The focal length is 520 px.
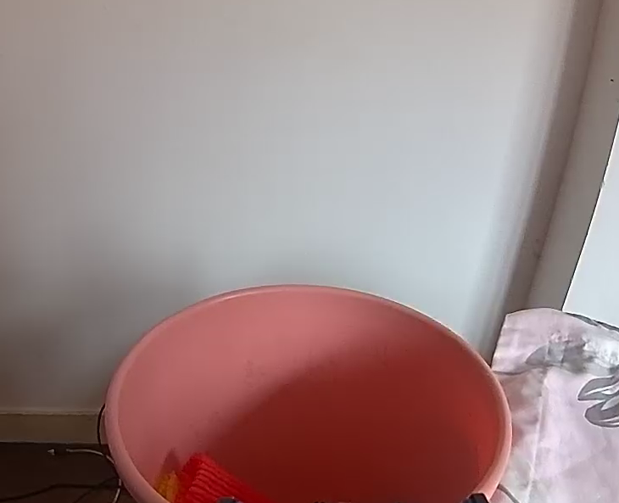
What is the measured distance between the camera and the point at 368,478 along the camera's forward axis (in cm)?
39.4

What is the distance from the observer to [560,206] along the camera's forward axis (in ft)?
2.46

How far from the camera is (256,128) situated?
2.290 feet

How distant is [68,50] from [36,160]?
0.535 ft

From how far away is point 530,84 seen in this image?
2.262 feet

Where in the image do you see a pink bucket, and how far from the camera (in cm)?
(314, 344), 38.7 cm

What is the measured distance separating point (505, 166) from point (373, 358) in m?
0.49

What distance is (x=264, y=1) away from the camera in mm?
625

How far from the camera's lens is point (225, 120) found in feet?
2.26

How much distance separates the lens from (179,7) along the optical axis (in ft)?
2.02

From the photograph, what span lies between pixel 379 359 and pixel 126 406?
0.602ft

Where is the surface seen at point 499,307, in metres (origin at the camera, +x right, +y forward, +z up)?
(0.322, 0.847, -0.088)

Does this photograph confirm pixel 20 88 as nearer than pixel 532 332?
No

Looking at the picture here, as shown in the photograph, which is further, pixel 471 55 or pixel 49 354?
pixel 49 354

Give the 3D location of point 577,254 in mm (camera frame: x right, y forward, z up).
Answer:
(385, 689, 12)

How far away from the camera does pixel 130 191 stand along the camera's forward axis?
715mm

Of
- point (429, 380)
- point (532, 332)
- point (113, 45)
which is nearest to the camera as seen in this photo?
point (429, 380)

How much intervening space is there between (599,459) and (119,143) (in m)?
0.67
